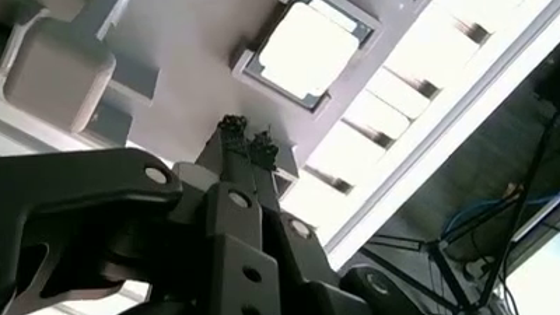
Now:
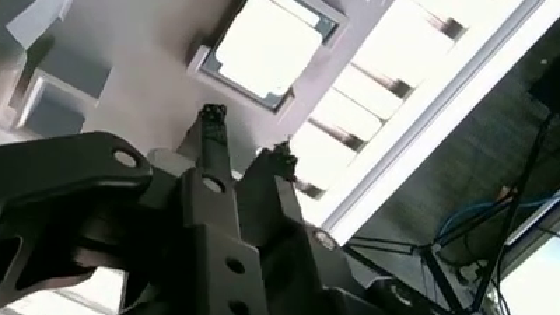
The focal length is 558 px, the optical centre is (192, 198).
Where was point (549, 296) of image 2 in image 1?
[556, 292]
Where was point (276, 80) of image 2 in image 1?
[315, 82]
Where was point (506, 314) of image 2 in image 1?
[512, 309]
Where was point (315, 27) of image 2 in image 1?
[352, 32]
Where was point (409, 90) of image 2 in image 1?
[436, 91]
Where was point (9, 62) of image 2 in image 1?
[106, 67]
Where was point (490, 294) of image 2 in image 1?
[496, 290]
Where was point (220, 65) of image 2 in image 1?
[262, 67]
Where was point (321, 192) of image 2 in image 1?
[350, 187]
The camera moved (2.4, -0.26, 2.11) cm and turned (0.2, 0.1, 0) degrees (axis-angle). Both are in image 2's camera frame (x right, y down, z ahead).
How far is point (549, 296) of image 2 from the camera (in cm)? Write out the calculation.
Match in image 1: (556, 292)
Lens distortion: too large to triangulate
Depth: about 131.4 cm
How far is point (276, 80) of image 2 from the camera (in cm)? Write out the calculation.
Match in image 1: (315, 82)
Lens distortion: small
With the camera's turn undone = (315, 82) rotated by (-0.2, -0.1, 0) degrees = (314, 84)
Shift in x = 314 - 276 = 38 px
Pixels from centre = 314 - 192 = 122 px
Depth = (focal length * move right - pixels from centre * move ahead) / shift = (558 * 2.4 - 122 * 2.11) / 38 = (1339.2 - 257.42) / 38 = 1081.78 / 38 = 28.5 cm
